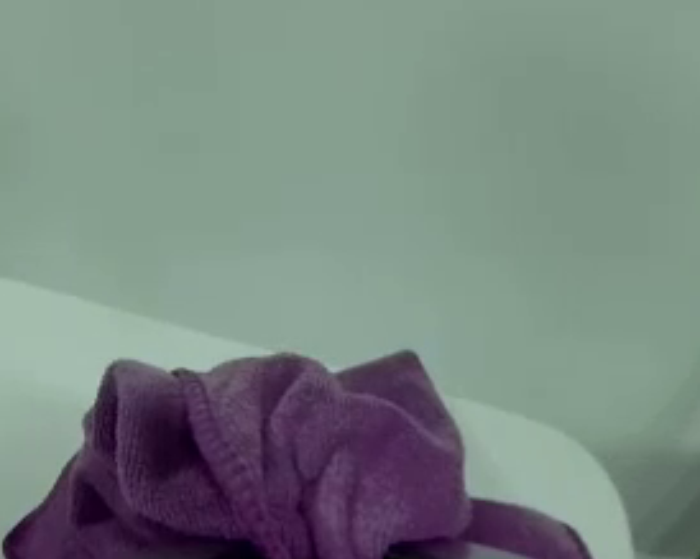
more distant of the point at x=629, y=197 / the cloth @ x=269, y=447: point at x=629, y=197
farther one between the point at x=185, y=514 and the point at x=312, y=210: point at x=312, y=210
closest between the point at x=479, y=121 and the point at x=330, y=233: point at x=479, y=121
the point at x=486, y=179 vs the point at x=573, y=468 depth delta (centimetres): 18.8
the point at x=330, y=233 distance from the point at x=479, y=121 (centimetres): 17.4
